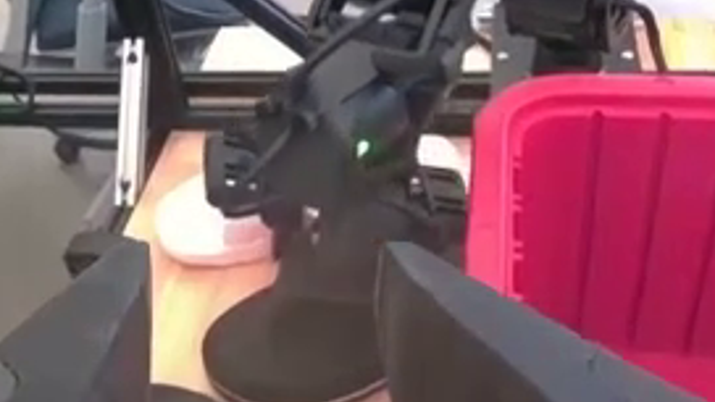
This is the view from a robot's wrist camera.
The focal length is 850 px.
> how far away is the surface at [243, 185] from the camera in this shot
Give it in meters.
0.533 meters
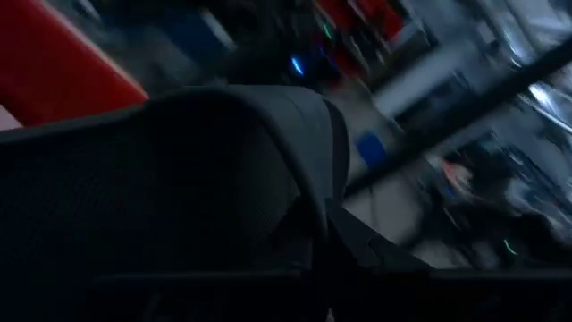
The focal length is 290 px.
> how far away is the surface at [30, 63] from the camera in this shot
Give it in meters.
0.423 meters
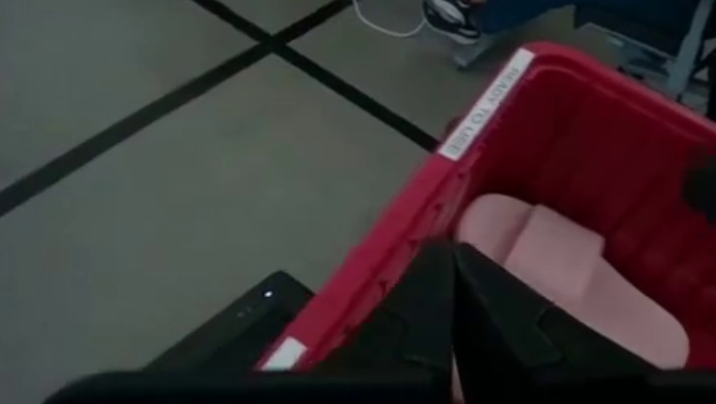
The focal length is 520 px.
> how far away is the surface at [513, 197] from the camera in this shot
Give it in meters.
0.516 meters
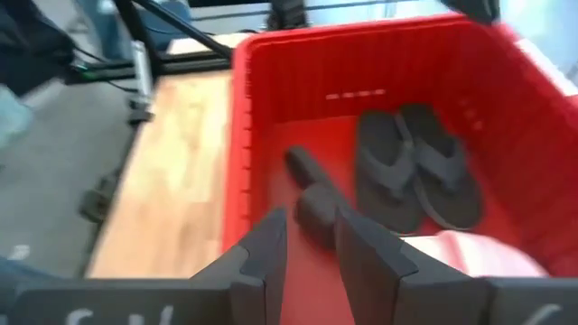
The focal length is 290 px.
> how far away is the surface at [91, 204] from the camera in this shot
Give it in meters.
0.522 meters
